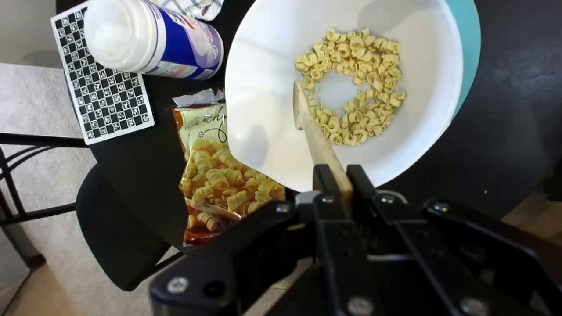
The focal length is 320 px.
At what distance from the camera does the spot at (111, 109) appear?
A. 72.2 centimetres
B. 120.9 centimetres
A. 72.2 centimetres
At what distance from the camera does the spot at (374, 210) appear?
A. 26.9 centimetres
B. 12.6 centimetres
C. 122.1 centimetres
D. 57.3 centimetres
B. 12.6 centimetres
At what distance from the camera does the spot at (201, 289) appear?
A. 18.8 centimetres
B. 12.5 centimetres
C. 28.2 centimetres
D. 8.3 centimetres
D. 8.3 centimetres
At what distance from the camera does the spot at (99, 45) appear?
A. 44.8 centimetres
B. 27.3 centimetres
A. 44.8 centimetres
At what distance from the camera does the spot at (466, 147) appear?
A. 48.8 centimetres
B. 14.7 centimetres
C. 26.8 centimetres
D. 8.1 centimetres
A. 48.8 centimetres
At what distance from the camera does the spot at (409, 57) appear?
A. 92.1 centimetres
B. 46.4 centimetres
B. 46.4 centimetres
